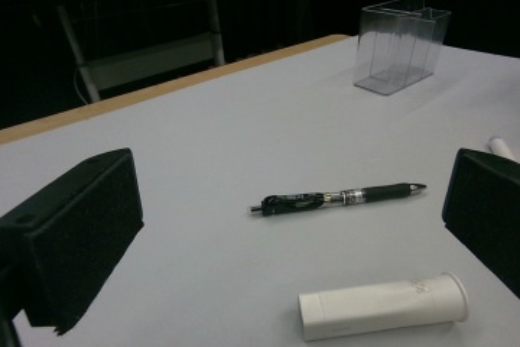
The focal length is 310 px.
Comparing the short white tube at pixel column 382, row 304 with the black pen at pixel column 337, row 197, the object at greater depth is the black pen.
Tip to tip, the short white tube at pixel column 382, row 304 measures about 8.9 centimeters.
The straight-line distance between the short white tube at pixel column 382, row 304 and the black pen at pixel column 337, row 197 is 10.2 centimeters.
